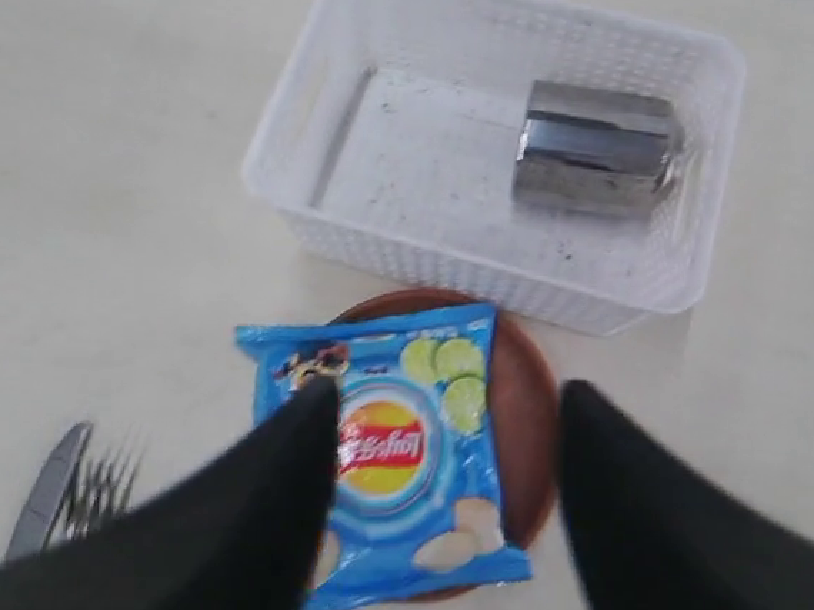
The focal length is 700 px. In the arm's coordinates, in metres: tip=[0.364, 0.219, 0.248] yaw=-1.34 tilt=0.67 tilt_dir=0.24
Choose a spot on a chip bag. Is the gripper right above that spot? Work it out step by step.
Chip bag: at (413, 529)
Where the gripper would land: (425, 467)
Error right in the picture ≈ -0.004 m
Error up in the picture ≈ -0.026 m
Picture right, in the arm's axes = (cos(yaw), sin(yaw)) = (cos(-1.34), sin(-1.34)) = (0.229, -0.973)
Picture up, in the arm's axes = (-sin(yaw), cos(yaw)) = (0.973, 0.229)
Move = error right × picture right + error up × picture up = -0.004 × (0.229, -0.973) + (-0.026) × (0.973, 0.229) = (-0.026, -0.002) m
New position = tip + move = (0.364, 0.219) + (-0.026, -0.002) = (0.338, 0.217) m
Distance to move = √((-0.026)² + (-0.002)²) = 0.026 m
Lined up (within 0.02 m)? 0.026 ≥ 0.02, so no
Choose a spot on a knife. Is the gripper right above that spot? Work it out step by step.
Knife: at (39, 515)
Where the gripper would land: (425, 467)
Error right in the picture ≈ -0.192 m
Error up in the picture ≈ -0.024 m
Picture right, in the arm's axes = (cos(yaw), sin(yaw)) = (cos(-1.34), sin(-1.34)) = (0.229, -0.973)
Picture up, in the arm's axes = (-sin(yaw), cos(yaw)) = (0.973, 0.229)
Move = error right × picture right + error up × picture up = -0.192 × (0.229, -0.973) + (-0.024) × (0.973, 0.229) = (-0.067, 0.181) m
New position = tip + move = (0.364, 0.219) + (-0.067, 0.181) = (0.297, 0.400) m
Distance to move = √((-0.067)² + 0.181²) = 0.193 m
Lined up (within 0.02 m)? 0.193 ≥ 0.02, so no
